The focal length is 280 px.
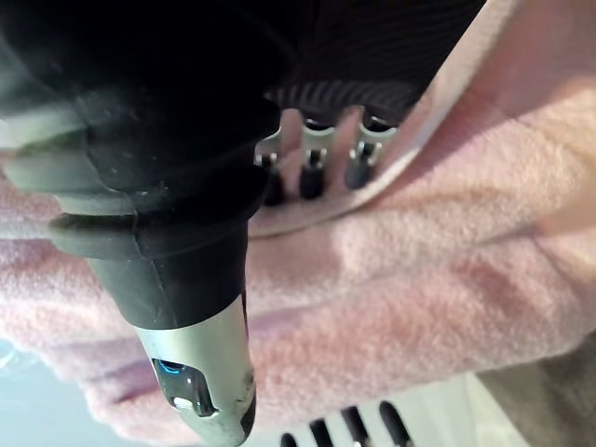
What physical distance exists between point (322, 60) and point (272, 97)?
0.052ft

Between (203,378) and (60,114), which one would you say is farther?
(203,378)

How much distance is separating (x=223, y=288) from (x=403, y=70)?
0.234 ft

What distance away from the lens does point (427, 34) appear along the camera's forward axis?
0.207 ft

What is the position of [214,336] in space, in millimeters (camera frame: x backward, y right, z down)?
(-68, -18, 25)

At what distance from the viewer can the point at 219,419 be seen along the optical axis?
0.269ft

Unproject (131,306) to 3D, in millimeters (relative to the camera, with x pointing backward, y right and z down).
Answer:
(-60, -34, 15)

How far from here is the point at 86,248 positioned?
0.05m

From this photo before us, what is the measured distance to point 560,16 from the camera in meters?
0.11

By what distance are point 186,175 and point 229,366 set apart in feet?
0.18

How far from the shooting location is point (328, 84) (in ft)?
0.24

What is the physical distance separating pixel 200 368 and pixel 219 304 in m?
0.02

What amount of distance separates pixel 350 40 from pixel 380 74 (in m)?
0.02

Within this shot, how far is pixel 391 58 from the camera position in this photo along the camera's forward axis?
0.225 ft

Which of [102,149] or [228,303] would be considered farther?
[228,303]

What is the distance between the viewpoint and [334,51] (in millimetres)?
63

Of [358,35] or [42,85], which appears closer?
[42,85]

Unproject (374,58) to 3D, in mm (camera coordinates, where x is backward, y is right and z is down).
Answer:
(-68, 20, -43)

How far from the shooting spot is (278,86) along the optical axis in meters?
0.06

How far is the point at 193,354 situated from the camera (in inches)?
2.67
